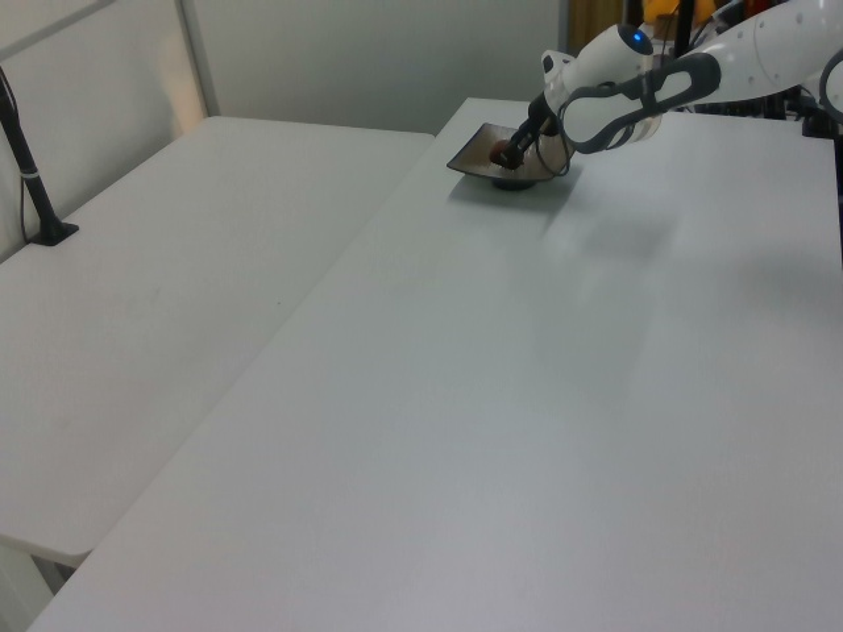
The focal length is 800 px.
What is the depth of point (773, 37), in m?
1.059
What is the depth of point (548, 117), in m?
1.404
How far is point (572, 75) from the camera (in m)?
1.333
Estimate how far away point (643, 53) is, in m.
1.262
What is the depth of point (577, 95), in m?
1.246
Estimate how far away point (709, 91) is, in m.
1.120
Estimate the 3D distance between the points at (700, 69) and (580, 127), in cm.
19.6
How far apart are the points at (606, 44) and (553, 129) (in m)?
0.192
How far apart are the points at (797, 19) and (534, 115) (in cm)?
47.8
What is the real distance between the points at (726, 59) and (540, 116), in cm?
37.1
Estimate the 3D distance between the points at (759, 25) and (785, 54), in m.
0.058
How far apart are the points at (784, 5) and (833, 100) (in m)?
0.172
